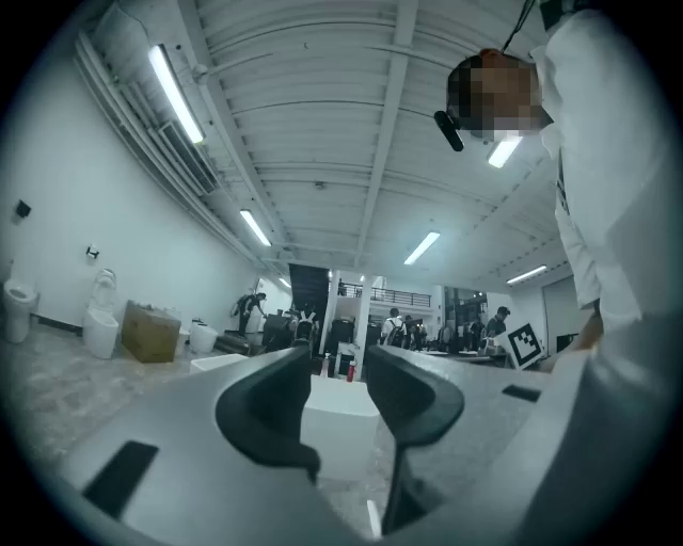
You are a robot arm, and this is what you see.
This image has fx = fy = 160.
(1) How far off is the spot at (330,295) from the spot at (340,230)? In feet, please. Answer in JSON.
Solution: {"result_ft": 6.7}
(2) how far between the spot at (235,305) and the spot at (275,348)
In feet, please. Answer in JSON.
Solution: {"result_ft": 6.3}
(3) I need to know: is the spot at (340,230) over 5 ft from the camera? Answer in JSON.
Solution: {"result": true}
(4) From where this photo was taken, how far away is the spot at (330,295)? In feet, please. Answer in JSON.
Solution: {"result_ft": 14.6}
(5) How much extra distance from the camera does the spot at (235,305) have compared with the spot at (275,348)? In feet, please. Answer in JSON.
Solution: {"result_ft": 2.3}
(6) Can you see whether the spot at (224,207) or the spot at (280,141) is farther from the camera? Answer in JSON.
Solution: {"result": "spot at (224,207)"}
